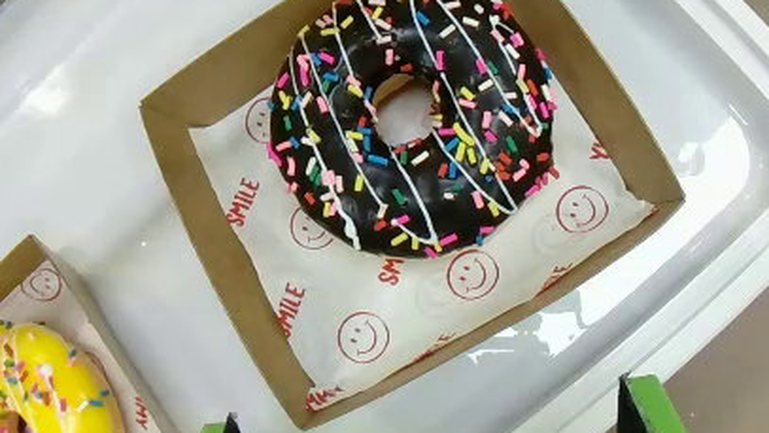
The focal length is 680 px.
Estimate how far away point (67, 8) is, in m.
0.287
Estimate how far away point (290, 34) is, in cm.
24.2
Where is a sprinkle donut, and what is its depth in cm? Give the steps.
Position in the image: (431, 195)
Edge pixels: (271, 111), (552, 122)
Apparent size = √((552 − 271)² + (122 − 111)²) = 281 px
True size ≈ 9.1 cm
Depth = focal length × true size / apparent size = 680 × 9.1 / 281 = 22.0 cm
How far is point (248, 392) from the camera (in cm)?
24.2
